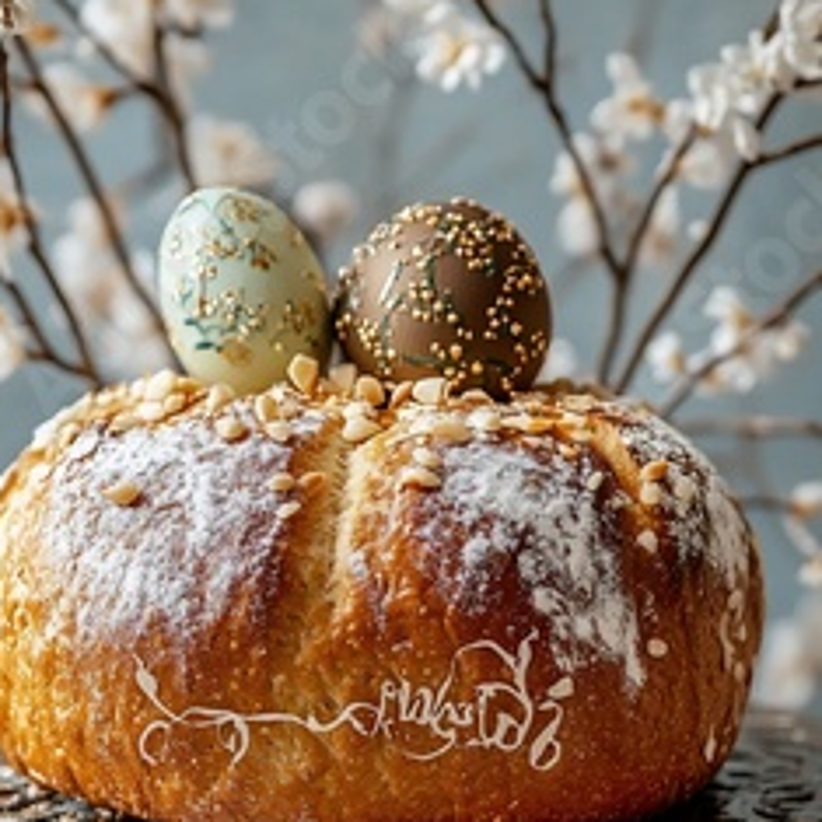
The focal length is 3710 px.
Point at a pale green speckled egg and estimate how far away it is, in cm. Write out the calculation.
Location: (239, 288)
Edges: (201, 190), (274, 383)
Apparent size = sqrt((274 - 201)^2 + (383 - 190)^2) = 206 px
True size: about 4.5 cm
Depth = focal length * true size / apparent size = 3710 * 4.5 / 206 = 81.0 cm
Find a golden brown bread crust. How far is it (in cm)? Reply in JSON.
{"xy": [362, 606], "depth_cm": 76.0}
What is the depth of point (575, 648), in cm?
76.5
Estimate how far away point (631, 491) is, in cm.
78.5
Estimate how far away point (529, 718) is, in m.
0.763
